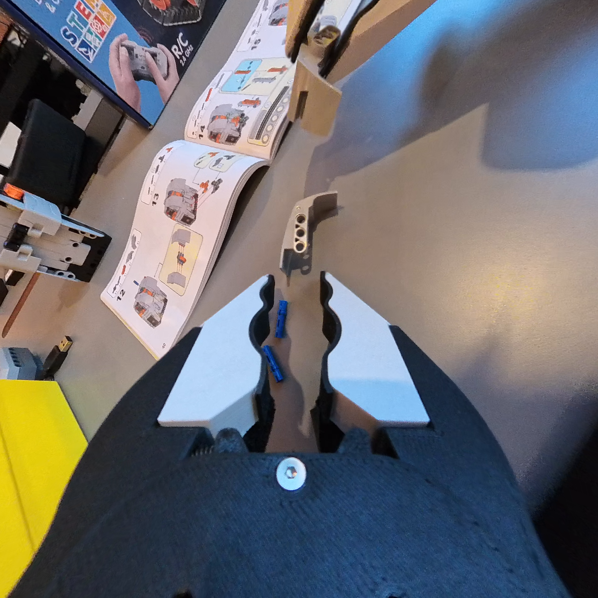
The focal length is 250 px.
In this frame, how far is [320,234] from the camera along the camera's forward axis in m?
0.16

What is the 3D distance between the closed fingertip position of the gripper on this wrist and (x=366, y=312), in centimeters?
6.2

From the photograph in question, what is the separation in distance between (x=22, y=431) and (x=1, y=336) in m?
0.26

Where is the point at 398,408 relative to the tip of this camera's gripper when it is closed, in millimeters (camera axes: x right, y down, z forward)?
(27, 43, -87)

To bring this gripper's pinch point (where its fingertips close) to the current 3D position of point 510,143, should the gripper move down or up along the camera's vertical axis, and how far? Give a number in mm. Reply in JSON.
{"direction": "up", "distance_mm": 64}

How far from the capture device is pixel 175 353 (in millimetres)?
83

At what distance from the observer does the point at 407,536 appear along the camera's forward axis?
42 mm

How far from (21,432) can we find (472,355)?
1.017 feet

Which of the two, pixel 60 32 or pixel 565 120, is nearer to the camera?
pixel 565 120

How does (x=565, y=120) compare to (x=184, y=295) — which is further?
(x=184, y=295)

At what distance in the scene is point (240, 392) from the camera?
0.231ft

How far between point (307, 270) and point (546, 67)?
0.524ft

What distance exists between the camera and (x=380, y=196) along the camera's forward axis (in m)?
0.15

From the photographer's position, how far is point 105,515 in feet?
0.15

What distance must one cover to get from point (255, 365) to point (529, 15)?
0.760 ft

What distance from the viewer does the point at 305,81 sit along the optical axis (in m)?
0.11

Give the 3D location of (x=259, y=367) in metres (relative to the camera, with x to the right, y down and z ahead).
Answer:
(-0.012, 0.021, 0.078)

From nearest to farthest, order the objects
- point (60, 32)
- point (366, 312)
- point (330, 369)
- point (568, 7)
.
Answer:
1. point (330, 369)
2. point (366, 312)
3. point (568, 7)
4. point (60, 32)

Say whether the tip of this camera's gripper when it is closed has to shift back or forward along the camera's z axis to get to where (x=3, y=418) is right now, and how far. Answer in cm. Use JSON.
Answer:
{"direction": "forward", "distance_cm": 4.0}

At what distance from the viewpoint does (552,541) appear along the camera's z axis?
8.6 centimetres

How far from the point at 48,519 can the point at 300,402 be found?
17.1cm

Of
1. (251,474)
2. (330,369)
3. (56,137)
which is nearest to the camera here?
(251,474)

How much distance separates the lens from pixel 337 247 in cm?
15.7

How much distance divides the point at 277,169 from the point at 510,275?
16.5cm

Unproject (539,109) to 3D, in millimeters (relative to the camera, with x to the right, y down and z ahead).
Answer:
(120, -94, 125)

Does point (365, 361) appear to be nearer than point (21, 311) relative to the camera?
Yes

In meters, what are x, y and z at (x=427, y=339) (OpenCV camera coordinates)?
(0.064, 0.020, 0.124)
